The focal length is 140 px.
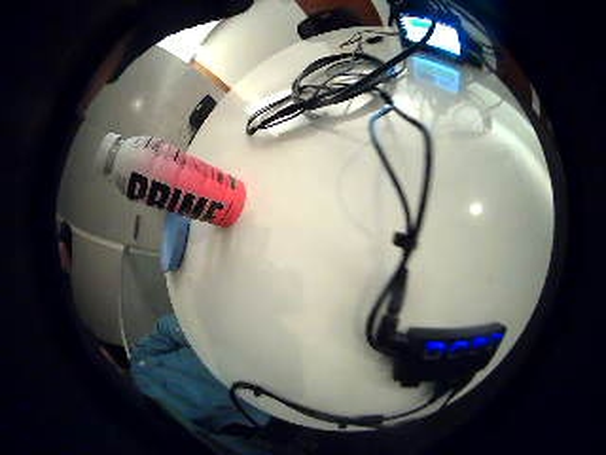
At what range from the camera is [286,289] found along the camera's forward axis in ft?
0.38

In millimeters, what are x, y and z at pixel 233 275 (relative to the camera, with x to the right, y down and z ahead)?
(-88, 68, 152)

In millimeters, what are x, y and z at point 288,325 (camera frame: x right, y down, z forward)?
(-16, 93, 106)

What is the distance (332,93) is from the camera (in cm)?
12.5

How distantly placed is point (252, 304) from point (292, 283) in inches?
2.23

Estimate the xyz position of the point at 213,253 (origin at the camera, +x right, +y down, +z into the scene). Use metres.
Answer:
(-0.140, 0.050, 0.184)

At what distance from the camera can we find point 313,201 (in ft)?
0.43

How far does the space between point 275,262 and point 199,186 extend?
4.28 inches

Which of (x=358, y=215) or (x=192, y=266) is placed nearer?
(x=358, y=215)

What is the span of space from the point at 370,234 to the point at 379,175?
5.0cm

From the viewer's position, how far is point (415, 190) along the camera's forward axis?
0.09 meters

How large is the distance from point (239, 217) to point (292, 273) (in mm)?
105

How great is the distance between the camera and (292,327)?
0.10m

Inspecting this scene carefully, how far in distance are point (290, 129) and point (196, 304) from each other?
32.2 centimetres

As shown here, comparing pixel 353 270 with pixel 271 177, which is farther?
pixel 271 177

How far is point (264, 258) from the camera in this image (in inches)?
5.40

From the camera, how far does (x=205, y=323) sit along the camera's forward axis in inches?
6.25

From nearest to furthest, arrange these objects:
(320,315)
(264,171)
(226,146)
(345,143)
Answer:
(320,315)
(345,143)
(264,171)
(226,146)

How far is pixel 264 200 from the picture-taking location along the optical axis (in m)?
0.16

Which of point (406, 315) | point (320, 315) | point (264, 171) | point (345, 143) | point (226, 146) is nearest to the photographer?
point (406, 315)

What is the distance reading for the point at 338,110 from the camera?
0.506ft

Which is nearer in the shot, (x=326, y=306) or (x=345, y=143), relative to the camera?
(x=326, y=306)

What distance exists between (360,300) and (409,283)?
0.04 metres
